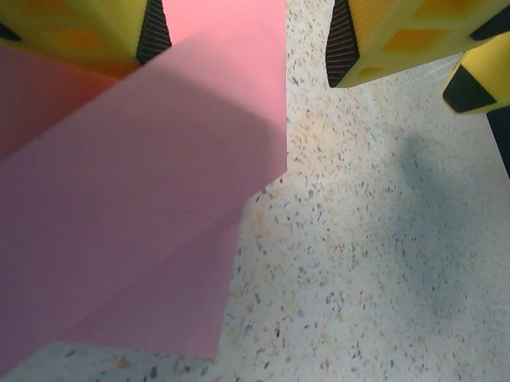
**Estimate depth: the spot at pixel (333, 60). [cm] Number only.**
8.7

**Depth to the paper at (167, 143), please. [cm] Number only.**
8.0

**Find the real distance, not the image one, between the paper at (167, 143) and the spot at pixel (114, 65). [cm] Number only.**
2.2

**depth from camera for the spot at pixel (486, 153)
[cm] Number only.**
43.6

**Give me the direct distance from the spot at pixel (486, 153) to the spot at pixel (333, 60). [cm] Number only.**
46.5

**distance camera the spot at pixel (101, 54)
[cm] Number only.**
6.9

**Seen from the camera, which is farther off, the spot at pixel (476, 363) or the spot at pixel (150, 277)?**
spot at pixel (476, 363)

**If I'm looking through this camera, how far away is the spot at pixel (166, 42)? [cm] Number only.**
8.9

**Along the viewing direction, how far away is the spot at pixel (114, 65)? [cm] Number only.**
7.3

